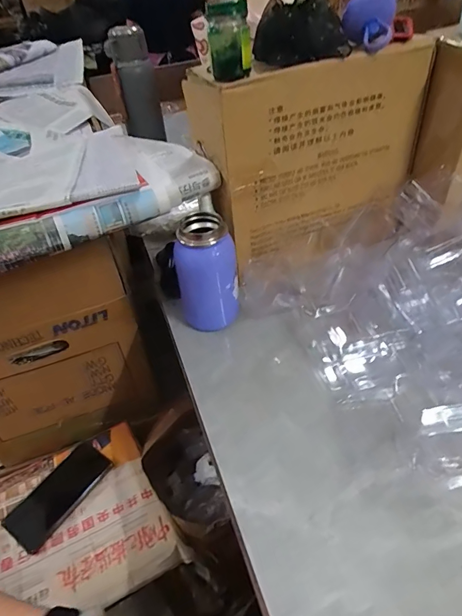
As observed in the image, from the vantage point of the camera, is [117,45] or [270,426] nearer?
[270,426]

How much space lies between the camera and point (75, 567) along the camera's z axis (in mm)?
584

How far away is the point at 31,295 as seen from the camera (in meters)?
0.594

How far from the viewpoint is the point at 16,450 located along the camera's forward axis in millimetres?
758

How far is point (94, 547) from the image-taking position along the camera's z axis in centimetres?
60.0

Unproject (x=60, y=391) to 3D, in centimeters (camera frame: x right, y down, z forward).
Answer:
(-29.5, 14.4, 69.4)

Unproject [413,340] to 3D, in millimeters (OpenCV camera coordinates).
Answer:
(216, 38, 477)

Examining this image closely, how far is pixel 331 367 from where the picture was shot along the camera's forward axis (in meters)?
0.473

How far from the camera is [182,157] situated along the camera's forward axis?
0.549 m

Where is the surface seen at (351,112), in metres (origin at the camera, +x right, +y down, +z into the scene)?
(0.149, -0.240, 0.495)

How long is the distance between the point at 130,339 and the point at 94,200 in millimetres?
287

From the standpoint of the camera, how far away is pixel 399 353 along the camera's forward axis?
1.552 feet

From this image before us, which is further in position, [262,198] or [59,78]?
[59,78]

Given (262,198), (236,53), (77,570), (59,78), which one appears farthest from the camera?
(59,78)

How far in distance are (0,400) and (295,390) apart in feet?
1.642

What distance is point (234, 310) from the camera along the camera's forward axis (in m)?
0.527

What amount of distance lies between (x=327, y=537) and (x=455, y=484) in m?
0.129

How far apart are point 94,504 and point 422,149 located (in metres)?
0.730

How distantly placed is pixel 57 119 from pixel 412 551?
915 millimetres

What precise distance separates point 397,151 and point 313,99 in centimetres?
16.6

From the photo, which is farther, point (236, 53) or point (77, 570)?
point (77, 570)

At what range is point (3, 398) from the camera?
0.662m

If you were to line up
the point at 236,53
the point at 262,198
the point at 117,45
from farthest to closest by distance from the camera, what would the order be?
the point at 117,45
the point at 262,198
the point at 236,53
